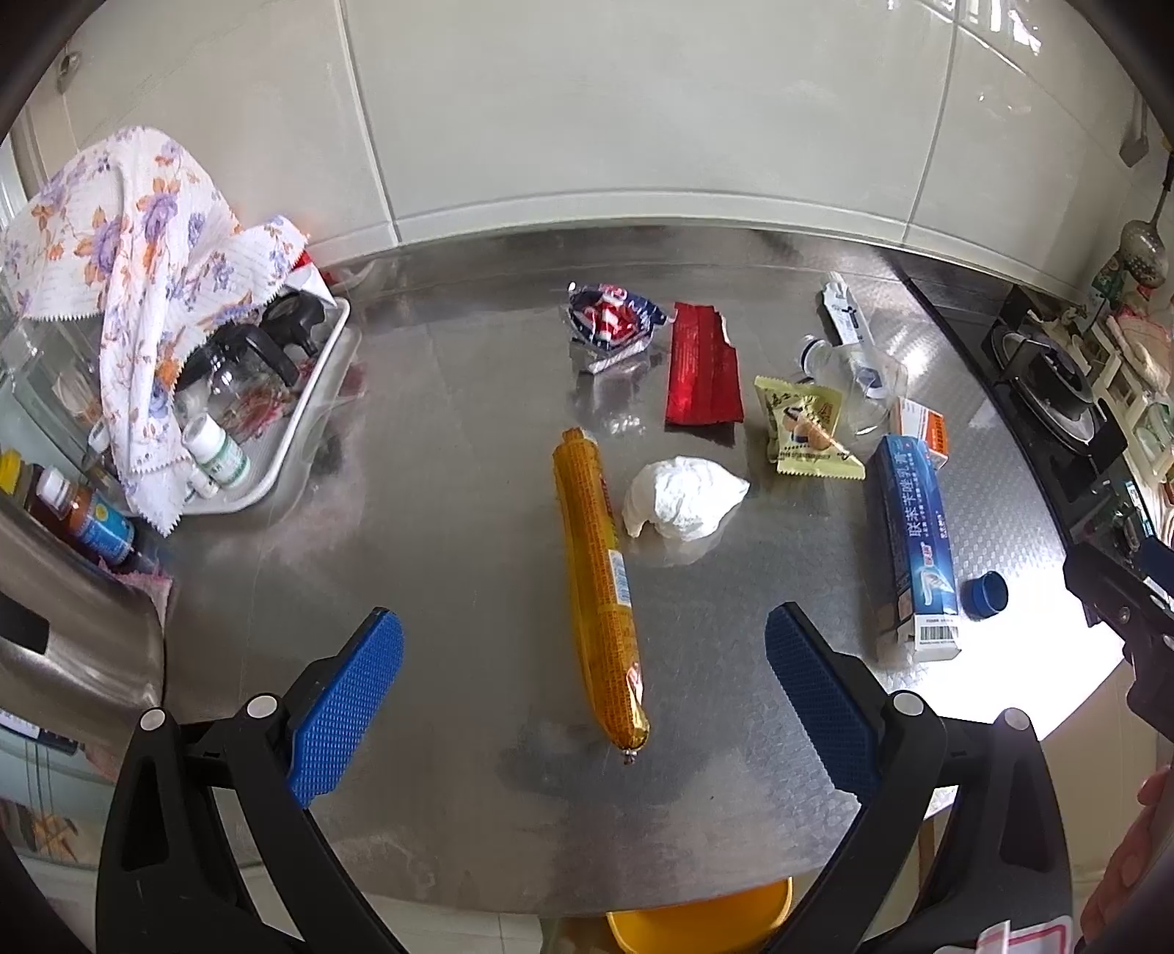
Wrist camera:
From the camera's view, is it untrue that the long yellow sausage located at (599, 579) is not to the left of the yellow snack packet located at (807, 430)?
yes
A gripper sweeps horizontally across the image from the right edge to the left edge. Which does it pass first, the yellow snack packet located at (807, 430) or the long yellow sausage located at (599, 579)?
the yellow snack packet
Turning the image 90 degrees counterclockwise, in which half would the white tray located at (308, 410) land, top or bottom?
bottom
